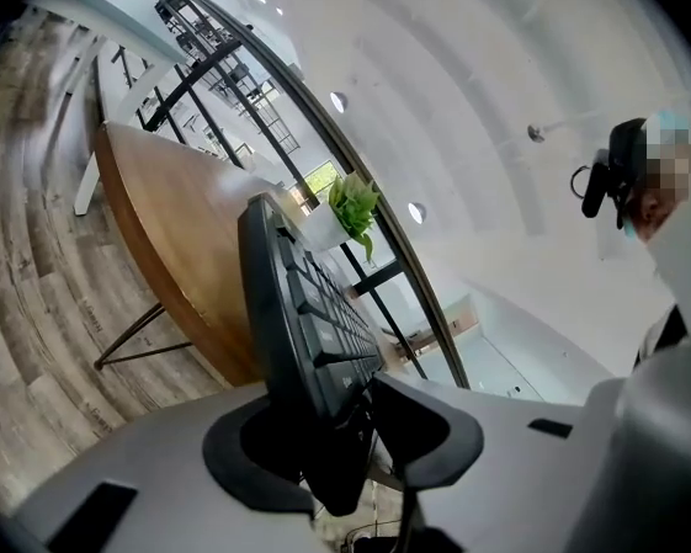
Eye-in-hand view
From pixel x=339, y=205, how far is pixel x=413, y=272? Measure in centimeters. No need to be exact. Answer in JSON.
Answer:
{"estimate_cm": 53}
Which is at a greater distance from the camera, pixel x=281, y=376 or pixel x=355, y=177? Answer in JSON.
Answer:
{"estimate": "pixel x=355, y=177"}
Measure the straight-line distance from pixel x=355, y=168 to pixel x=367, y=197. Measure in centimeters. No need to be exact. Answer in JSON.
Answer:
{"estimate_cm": 36}
